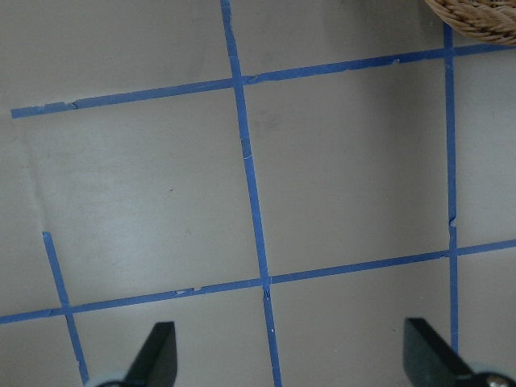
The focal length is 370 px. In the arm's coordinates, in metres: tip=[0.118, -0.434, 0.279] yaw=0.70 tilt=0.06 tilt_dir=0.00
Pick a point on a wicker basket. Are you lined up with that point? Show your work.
Wicker basket: at (486, 20)
Spot straight below the gripper: (259, 207)
Error right in the image: about 0.215 m
Error up in the image: about 0.187 m
Image right, in the arm's axes = (cos(yaw), sin(yaw)) = (cos(0.70), sin(0.70)) = (0.765, 0.644)
Image up, in the arm's axes = (-sin(yaw), cos(yaw)) = (-0.644, 0.765)
Move = error right * image right + error up * image up = 0.215 * (0.765, 0.644) + 0.187 * (-0.644, 0.765) = (0.044, 0.282) m
New position = tip + move = (0.118, -0.434) + (0.044, 0.282) = (0.162, -0.152) m
Length of the move = sqrt(0.044^2 + 0.282^2) = 0.285 m
Lined up (within 0.02 m)? 0.285 >= 0.02, so no
